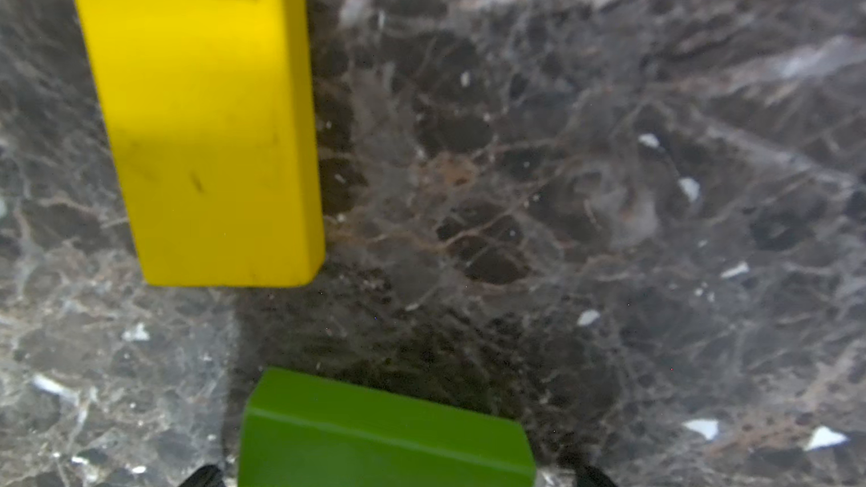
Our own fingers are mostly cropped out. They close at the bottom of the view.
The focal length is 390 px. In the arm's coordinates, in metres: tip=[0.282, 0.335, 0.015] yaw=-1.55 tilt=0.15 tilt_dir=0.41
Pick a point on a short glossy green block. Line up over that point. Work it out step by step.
Short glossy green block: pixel (380, 477)
Spot straight below the gripper: (397, 477)
Error right in the picture: about -0.003 m
Error up in the picture: about 0.015 m
Picture right, in the arm's axes = (cos(yaw), sin(yaw)) = (cos(-1.55), sin(-1.55)) = (0.021, -1.000)
Picture up, in the arm's axes = (-sin(yaw), cos(yaw)) = (1.000, 0.021)
Move = error right * picture right + error up * picture up = -0.003 * (0.021, -1.000) + 0.015 * (1.000, 0.021) = (0.015, 0.003) m
New position = tip + move = (0.282, 0.335) + (0.015, 0.003) = (0.297, 0.338) m
Length of the move = sqrt(0.015^2 + 0.003^2) = 0.015 m
Lined up before moving (within 0.02 m)? 0.015 < 0.02, so yes
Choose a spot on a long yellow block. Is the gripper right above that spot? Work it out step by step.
Long yellow block: pixel (202, 99)
Spot straight below the gripper: (397, 477)
Error right in the picture: about -0.028 m
Error up in the picture: about 0.082 m
Picture right, in the arm's axes = (cos(yaw), sin(yaw)) = (cos(-1.55), sin(-1.55)) = (0.021, -1.000)
Picture up, in the arm's axes = (-sin(yaw), cos(yaw)) = (1.000, 0.021)
Move = error right * picture right + error up * picture up = -0.028 * (0.021, -1.000) + 0.082 * (1.000, 0.021) = (0.081, 0.030) m
New position = tip + move = (0.282, 0.335) + (0.081, 0.030) = (0.363, 0.365) m
Length of the move = sqrt(0.081^2 + 0.030^2) = 0.086 m
Lined up (within 0.02 m)? 0.086 >= 0.02, so no
